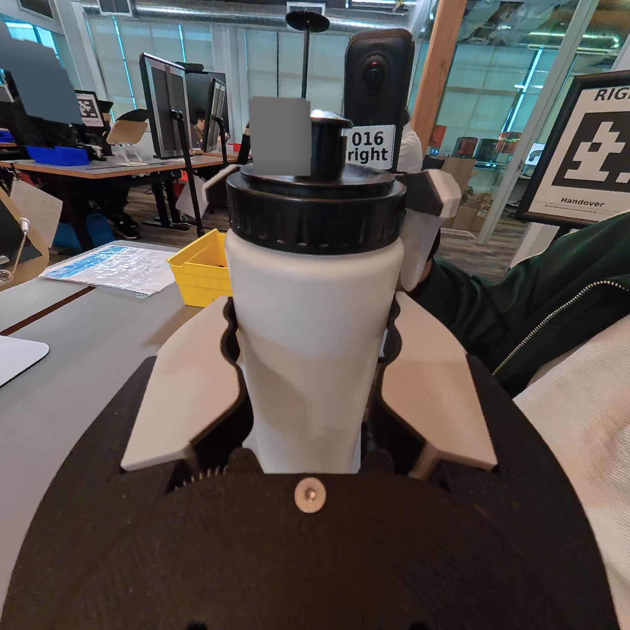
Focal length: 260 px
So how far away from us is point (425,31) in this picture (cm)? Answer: 402.7
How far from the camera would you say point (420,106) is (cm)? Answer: 225.7
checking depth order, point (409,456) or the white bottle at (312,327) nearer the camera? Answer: point (409,456)
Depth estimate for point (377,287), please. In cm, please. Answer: 9.5
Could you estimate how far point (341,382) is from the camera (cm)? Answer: 11.6
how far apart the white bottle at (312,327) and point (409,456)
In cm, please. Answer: 5.0
